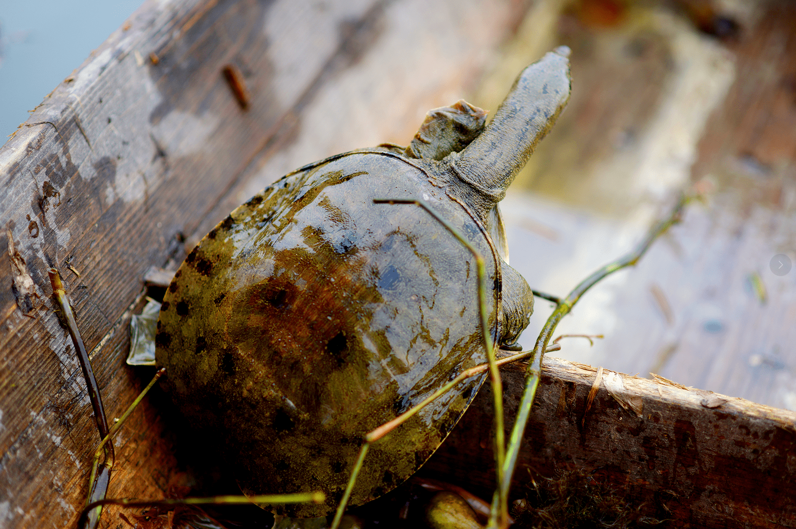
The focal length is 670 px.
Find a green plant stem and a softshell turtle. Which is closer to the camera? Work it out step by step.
Green plant stem: pixel (552, 325), depth ~ 28.8 cm
Softshell turtle: pixel (353, 301), depth ~ 26.2 cm
Compare the depths: 26.2 < 28.8
Closer to the camera: softshell turtle
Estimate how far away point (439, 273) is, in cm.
27.1
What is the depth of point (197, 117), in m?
0.377
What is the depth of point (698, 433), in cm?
26.5
